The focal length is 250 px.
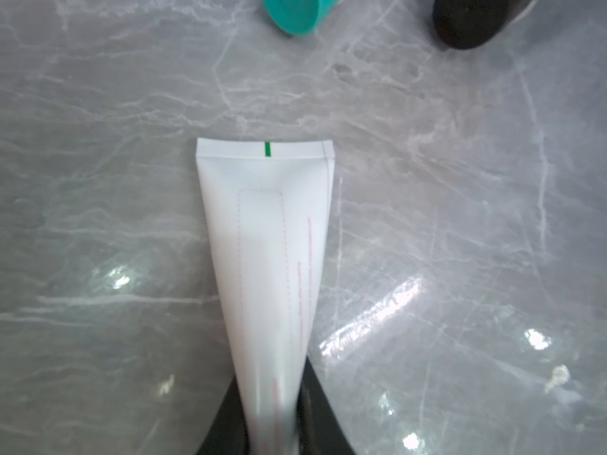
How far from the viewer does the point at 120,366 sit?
0.09 metres

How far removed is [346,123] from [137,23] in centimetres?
8.9

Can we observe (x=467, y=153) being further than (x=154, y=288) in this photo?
Yes

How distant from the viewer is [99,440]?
0.09m

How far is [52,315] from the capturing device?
8.3cm

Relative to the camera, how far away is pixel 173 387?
91 millimetres

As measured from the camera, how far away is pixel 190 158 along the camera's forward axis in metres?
0.09

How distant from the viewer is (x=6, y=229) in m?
0.08

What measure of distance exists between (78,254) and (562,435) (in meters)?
0.21

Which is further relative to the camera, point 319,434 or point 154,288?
point 154,288

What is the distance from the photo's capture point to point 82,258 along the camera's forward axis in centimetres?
8.5

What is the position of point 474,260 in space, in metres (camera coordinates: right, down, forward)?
(0.072, 0.013, 0.117)

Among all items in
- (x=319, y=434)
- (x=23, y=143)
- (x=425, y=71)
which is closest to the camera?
(x=319, y=434)

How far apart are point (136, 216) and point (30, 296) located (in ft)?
0.15

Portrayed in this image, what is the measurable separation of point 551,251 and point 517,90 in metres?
0.07

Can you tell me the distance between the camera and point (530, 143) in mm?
123

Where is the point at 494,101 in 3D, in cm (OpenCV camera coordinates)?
(8.3, -5.2, 12.0)
